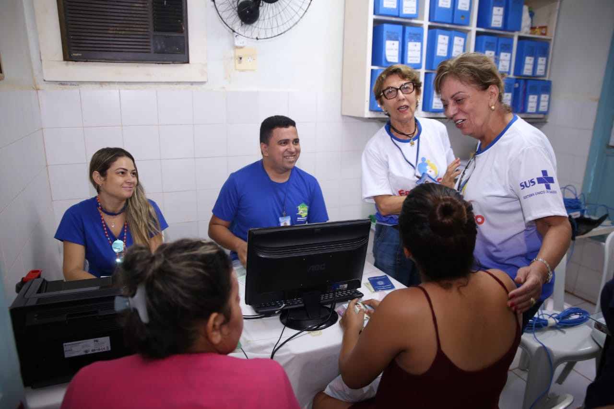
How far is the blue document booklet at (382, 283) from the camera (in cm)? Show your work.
Opposite edges: (368, 278), (394, 288)
Real size ~ 12.7 cm
Apparent size = sqrt((394 - 368)**2 + (288 - 278)**2) = 28 px
Focal length ~ 410 px
Distance = focal length * real size / apparent size = 410 * 12.7 / 28 = 186.0 cm
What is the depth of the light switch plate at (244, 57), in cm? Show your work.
Opposite edges: (245, 47), (245, 70)
Real size ~ 16.2 cm
Apparent size = 70 - 47 = 23 px
Distance = focal length * real size / apparent size = 410 * 16.2 / 23 = 288.8 cm
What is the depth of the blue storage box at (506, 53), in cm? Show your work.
Opposite edges: (505, 37), (502, 73)
Real size ~ 28.4 cm
Apparent size = sqrt((505 - 502)**2 + (73 - 37)**2) = 36 px
Distance = focal length * real size / apparent size = 410 * 28.4 / 36 = 323.4 cm
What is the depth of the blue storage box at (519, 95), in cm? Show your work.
Opposite edges: (520, 78), (516, 113)
Real size ~ 28.2 cm
Apparent size = sqrt((520 - 516)**2 + (113 - 78)**2) = 35 px
Distance = focal length * real size / apparent size = 410 * 28.2 / 35 = 330.3 cm
